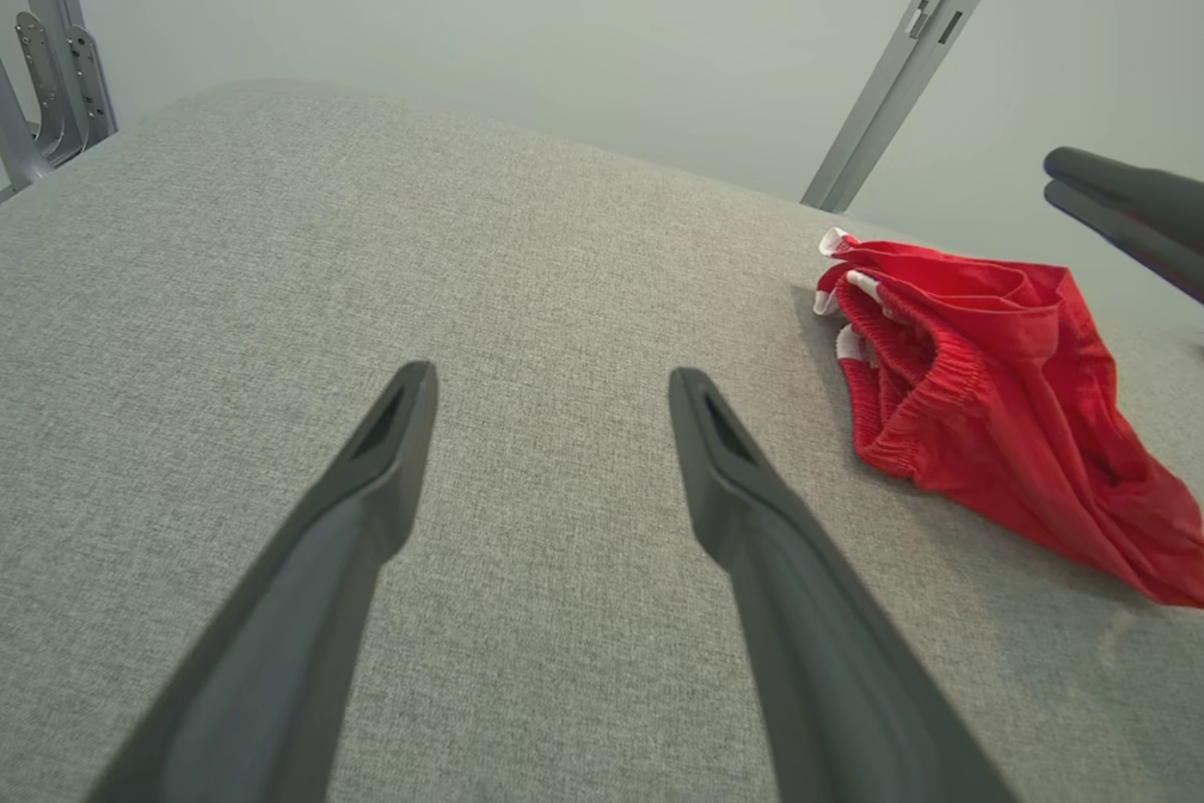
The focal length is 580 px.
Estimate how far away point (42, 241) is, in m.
0.260
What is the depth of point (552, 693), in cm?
17.9
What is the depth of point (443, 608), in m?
0.188
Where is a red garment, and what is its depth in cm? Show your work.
Location: (980, 368)
Edges: (977, 512), (1079, 296)
Apparent size = sqrt((1079 - 977)^2 + (512 - 296)^2) = 239 px
Real size ≈ 10.6 cm
Distance = focal length * real size / apparent size = 580 * 10.6 / 239 = 25.7 cm
